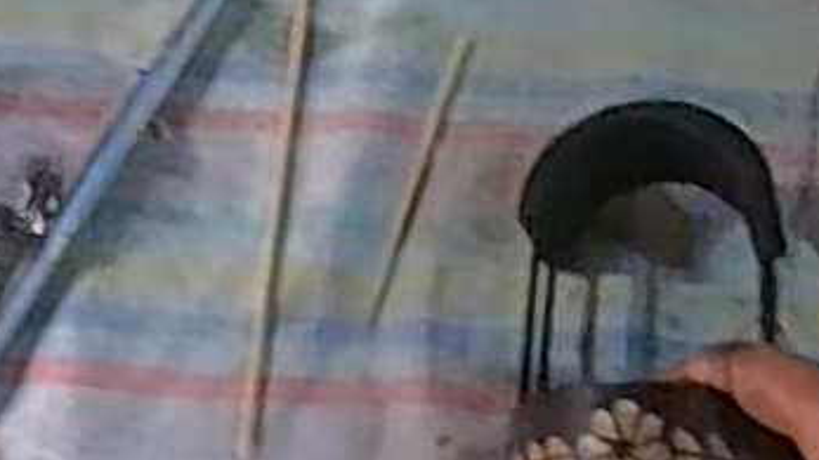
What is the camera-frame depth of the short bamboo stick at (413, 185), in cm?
40.9
